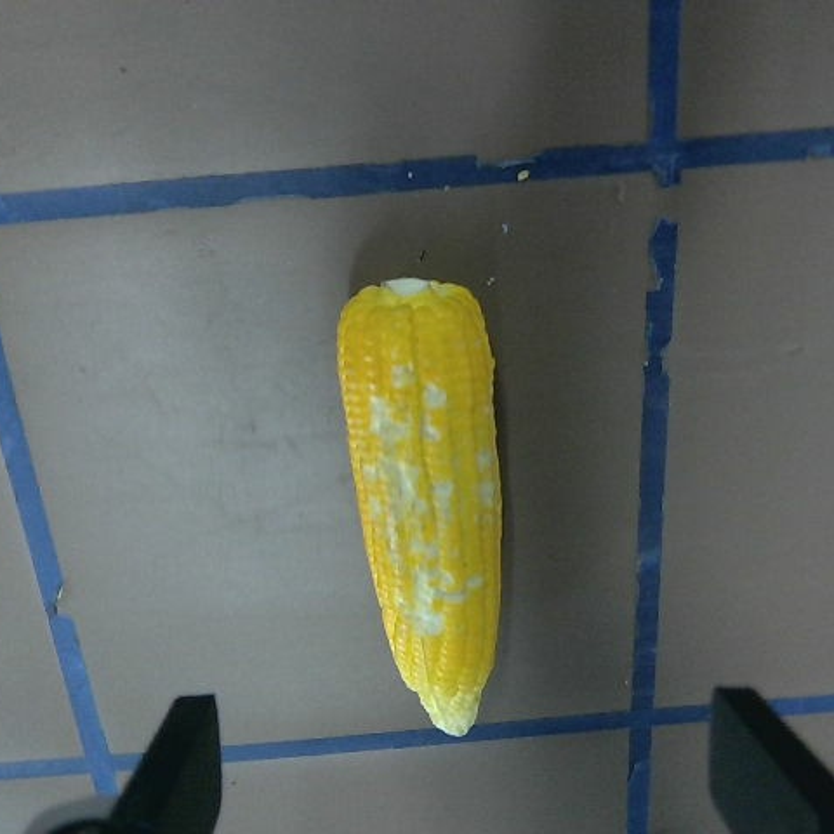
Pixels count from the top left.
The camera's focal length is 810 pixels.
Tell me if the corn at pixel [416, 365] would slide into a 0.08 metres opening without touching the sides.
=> yes
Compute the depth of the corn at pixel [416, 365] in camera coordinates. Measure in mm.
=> 266 millimetres
